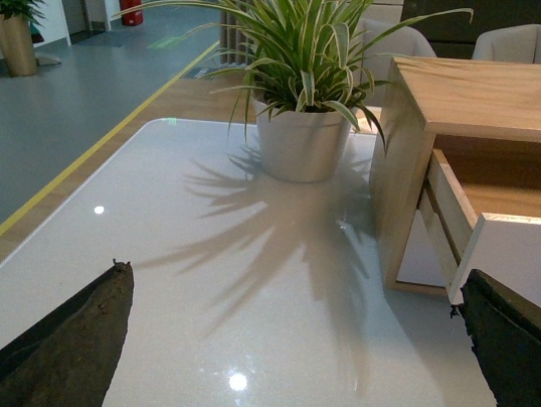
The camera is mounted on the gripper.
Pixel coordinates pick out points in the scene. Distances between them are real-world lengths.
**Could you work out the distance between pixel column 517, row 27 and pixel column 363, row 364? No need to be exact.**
approx 118 cm

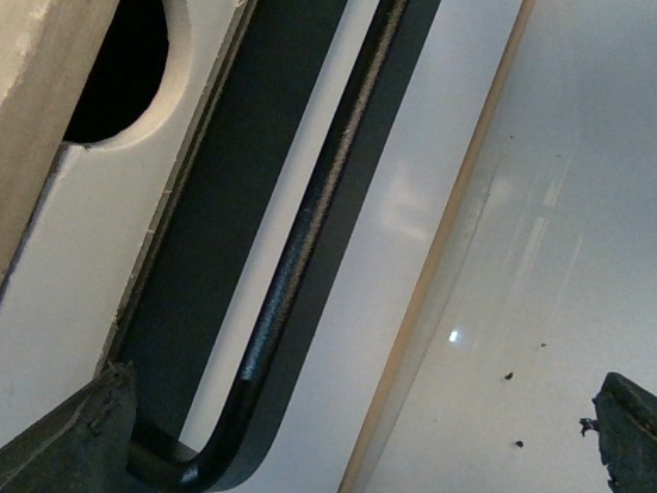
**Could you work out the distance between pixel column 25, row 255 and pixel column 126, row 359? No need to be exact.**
approx 3 cm

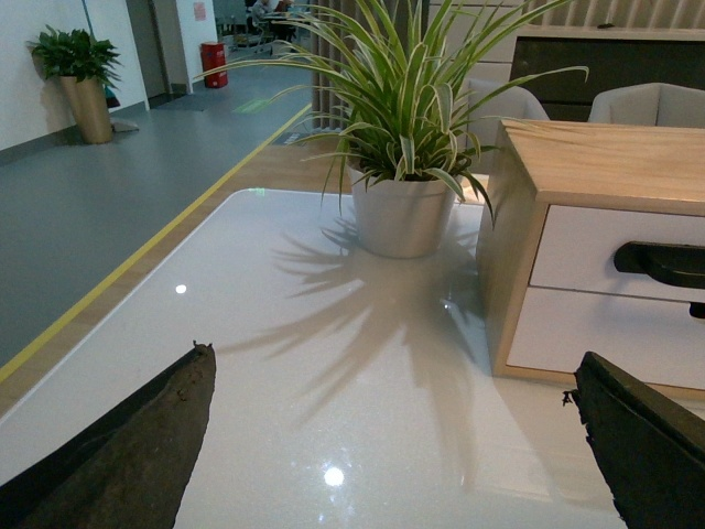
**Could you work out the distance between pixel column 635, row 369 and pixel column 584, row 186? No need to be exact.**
approx 20 cm

